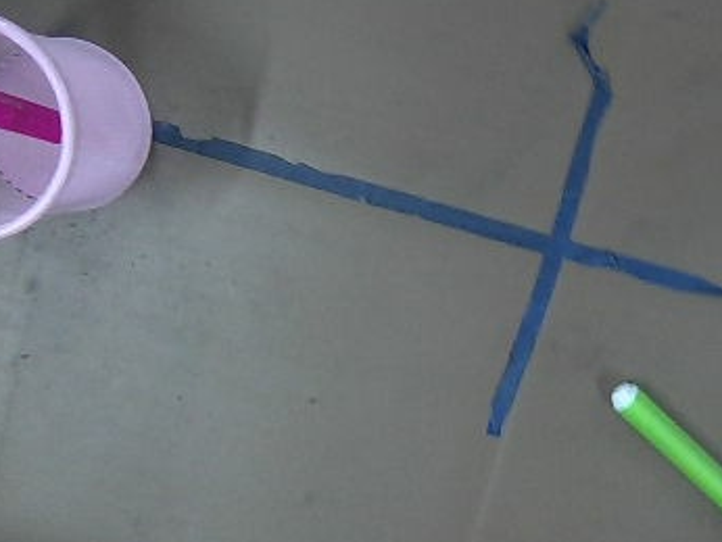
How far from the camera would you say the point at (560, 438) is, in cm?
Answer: 47.7 cm.
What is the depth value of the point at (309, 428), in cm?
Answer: 49.3 cm.
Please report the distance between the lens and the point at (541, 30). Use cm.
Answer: 44.9 cm.
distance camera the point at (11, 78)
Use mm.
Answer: 473 mm.
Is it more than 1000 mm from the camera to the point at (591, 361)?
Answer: No.
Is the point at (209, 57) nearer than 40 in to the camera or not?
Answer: Yes.
